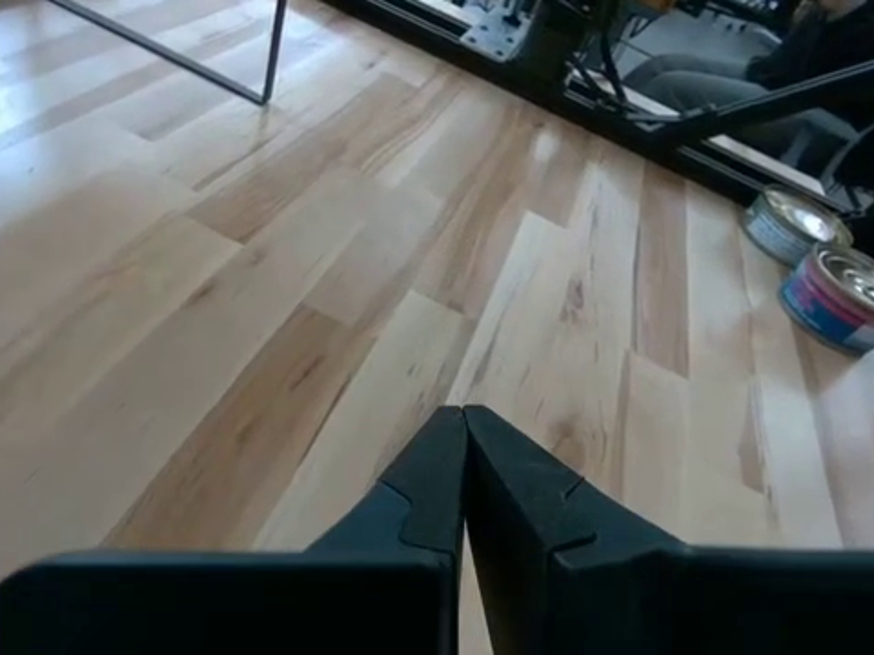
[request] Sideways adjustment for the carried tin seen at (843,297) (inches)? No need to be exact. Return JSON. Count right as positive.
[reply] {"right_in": 12}
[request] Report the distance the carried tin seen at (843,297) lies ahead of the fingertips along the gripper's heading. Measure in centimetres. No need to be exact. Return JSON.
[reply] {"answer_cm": 31}
